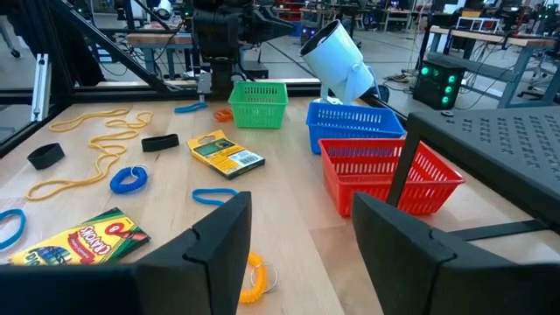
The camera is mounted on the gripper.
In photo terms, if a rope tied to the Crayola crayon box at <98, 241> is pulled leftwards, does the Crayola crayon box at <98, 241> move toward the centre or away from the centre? Away from the centre.
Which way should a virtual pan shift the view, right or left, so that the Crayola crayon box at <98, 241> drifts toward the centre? Left.
